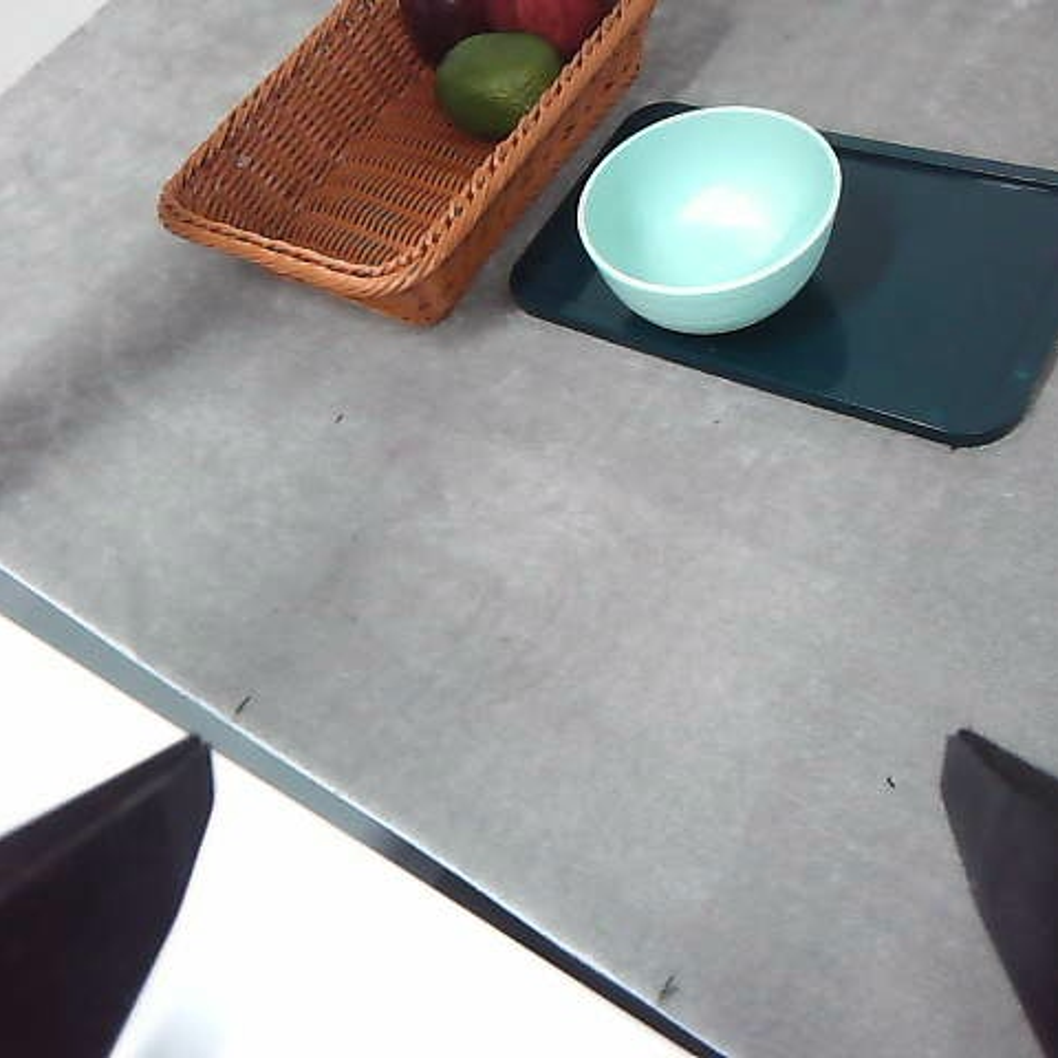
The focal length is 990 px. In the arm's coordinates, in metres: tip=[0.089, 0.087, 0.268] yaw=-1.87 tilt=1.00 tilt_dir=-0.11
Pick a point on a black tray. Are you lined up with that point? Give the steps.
Black tray: at (924, 329)
Spot straight below the gripper: (793, 1046)
Gap right in the image ≈ 0.093 m
Gap up in the image ≈ 0.288 m
Image right, in the arm's axes = (cos(yaw), sin(yaw)) = (cos(-1.87), sin(-1.87)) = (-0.295, -0.956)
Image up, in the arm's axes = (-sin(yaw), cos(yaw)) = (0.956, -0.295)
Move = gap right × image right + gap up × image up = 0.093 × (-0.295, -0.956) + 0.288 × (0.956, -0.295) = (0.248, -0.174) m
New position = tip + move = (0.089, 0.087) + (0.248, -0.174) = (0.337, -0.087) m
Distance to move = √(0.248² + (-0.174)²) = 0.303 m
Lined up (within 0.02 m)? 0.303 ≥ 0.02, so no
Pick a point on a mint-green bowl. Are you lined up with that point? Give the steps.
Mint-green bowl: at (708, 210)
Spot straight below the gripper: (793, 1046)
Gap right in the image ≈ 0.004 m
Gap up in the image ≈ 0.375 m
Image right, in the arm's axes = (cos(yaw), sin(yaw)) = (cos(-1.87), sin(-1.87)) = (-0.295, -0.956)
Image up, in the arm's axes = (-sin(yaw), cos(yaw)) = (0.956, -0.295)
Move = gap right × image right + gap up × image up = 0.004 × (-0.295, -0.956) + 0.375 × (0.956, -0.295) = (0.357, -0.114) m
New position = tip + move = (0.089, 0.087) + (0.357, -0.114) = (0.446, -0.027) m
Distance to move = √(0.357² + (-0.114)²) = 0.375 m
Lined up (within 0.02 m)? 0.375 ≥ 0.02, so no
